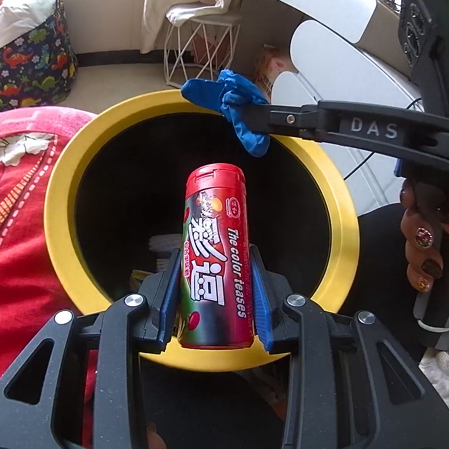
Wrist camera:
How wide does the red candy tube measure (cm)?
2.9 centimeters
